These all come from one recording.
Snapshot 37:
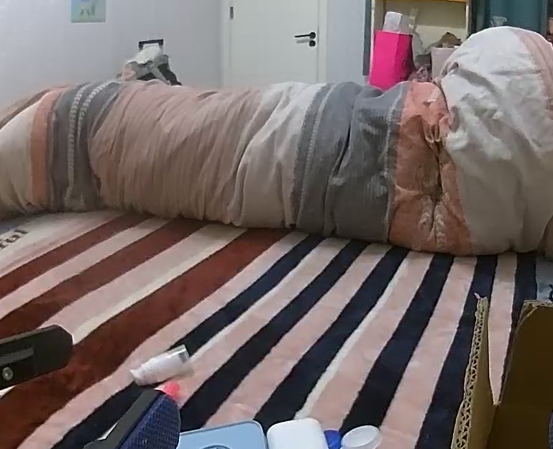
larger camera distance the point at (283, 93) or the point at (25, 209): the point at (25, 209)
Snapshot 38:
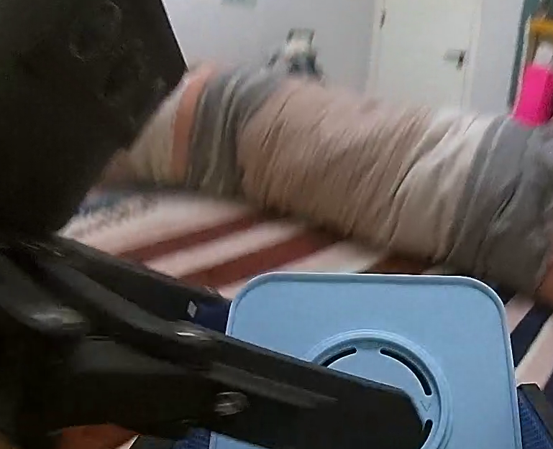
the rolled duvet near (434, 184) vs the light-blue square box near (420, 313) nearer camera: the light-blue square box
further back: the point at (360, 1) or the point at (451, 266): the point at (360, 1)
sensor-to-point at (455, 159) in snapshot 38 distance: 24.0 inches
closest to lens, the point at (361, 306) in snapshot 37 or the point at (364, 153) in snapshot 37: the point at (361, 306) in snapshot 37
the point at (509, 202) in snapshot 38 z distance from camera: 21.9 inches
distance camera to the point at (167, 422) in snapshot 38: 2.6 inches
